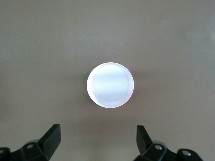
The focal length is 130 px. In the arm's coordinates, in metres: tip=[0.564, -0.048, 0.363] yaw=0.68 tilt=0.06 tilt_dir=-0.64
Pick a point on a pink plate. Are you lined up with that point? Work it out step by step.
Pink plate: at (110, 85)
Where the gripper would land: (103, 80)
Offset right in the picture: about 0.028 m
Offset up in the picture: about -0.020 m
Picture right, in the arm's axes = (cos(yaw), sin(yaw)) = (cos(0.68), sin(0.68)) = (0.778, 0.629)
Picture up, in the arm's axes = (-sin(yaw), cos(yaw)) = (-0.629, 0.778)
Move = offset right * picture right + offset up * picture up = 0.028 * (0.778, 0.629) + (-0.020) * (-0.629, 0.778) = (0.034, 0.002) m
Target = tip + move = (0.564, -0.048) + (0.034, 0.002) = (0.598, -0.046) m
Length of the move = sqrt(0.034^2 + 0.002^2) = 0.034 m
Lined up (within 0.02 m)? 0.034 >= 0.02, so no
